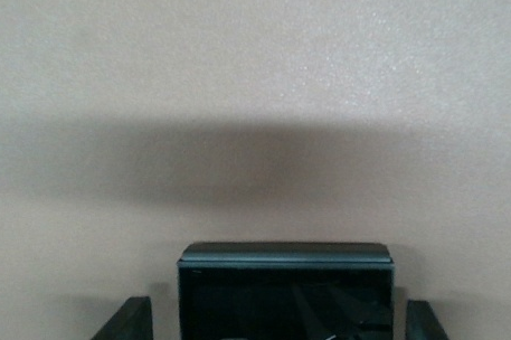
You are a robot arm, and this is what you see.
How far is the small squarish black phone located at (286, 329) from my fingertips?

0.9 inches.

